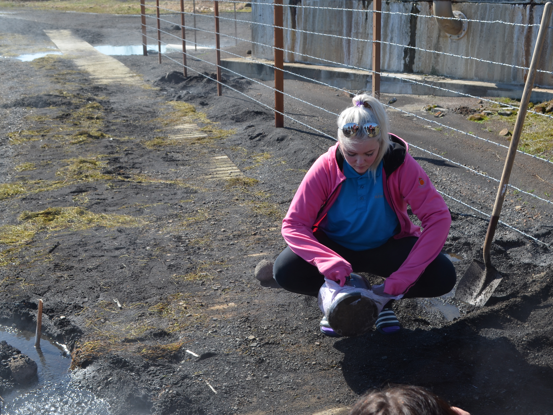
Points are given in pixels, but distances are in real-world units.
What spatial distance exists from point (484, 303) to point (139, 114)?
267 inches

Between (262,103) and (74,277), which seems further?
(262,103)

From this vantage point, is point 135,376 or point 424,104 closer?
point 135,376

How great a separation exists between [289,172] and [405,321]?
9.15 ft

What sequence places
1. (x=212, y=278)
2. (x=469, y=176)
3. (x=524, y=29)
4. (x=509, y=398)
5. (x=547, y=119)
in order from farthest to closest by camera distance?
(x=524, y=29)
(x=547, y=119)
(x=469, y=176)
(x=212, y=278)
(x=509, y=398)

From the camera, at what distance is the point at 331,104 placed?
8.77 meters

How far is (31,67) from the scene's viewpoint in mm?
13141

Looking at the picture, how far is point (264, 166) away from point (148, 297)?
9.21 feet

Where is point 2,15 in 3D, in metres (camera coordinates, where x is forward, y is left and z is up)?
(26.33, 14.52, 10.20)

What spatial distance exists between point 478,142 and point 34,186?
205 inches

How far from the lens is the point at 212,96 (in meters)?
9.09

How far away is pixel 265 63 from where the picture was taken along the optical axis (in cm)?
1110

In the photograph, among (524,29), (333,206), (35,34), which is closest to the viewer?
(333,206)

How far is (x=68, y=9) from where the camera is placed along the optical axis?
28979 millimetres

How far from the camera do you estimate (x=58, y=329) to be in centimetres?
287

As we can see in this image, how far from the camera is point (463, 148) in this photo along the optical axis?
5.91m

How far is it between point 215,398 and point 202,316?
2.26 feet

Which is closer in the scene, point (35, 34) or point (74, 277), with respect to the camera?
point (74, 277)

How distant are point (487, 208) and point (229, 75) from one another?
838 cm

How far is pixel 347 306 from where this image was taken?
2280 mm

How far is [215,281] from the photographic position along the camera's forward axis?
3.36m

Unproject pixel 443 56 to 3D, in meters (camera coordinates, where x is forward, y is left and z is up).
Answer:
(9.31, -3.23, 2.92)

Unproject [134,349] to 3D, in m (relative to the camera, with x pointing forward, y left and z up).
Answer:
(2.65, 0.77, -0.76)
